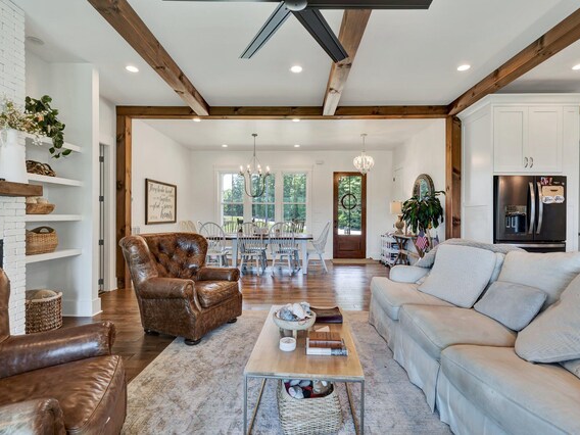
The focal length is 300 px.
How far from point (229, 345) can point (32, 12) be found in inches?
128

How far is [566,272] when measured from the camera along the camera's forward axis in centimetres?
179

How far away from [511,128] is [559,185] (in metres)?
0.92

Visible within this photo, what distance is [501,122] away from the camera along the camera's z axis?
381 centimetres

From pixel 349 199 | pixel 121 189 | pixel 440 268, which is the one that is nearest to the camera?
pixel 440 268

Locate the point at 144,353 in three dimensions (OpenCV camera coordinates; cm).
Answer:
(-123, 115, 258)

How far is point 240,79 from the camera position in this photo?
3733 mm

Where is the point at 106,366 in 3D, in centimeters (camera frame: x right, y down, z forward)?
(-86, 69, 143)

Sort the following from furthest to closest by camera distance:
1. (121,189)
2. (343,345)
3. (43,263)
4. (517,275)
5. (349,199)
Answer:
(349,199), (121,189), (43,263), (517,275), (343,345)

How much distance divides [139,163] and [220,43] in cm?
309

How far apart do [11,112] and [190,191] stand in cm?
555

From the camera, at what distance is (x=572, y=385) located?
48.6 inches

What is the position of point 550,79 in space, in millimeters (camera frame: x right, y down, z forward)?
(3121, -1655, 3586)

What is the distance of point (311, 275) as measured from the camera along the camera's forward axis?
566cm

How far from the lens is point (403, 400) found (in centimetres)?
190

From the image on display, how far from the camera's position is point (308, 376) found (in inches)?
58.2

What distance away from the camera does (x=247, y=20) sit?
8.42ft

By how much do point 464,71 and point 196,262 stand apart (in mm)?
3789

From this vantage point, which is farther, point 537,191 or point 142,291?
point 537,191

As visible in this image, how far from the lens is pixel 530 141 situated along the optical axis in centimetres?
379

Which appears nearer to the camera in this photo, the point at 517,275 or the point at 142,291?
the point at 517,275

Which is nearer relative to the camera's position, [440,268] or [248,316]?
[440,268]

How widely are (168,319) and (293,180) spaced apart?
544 cm
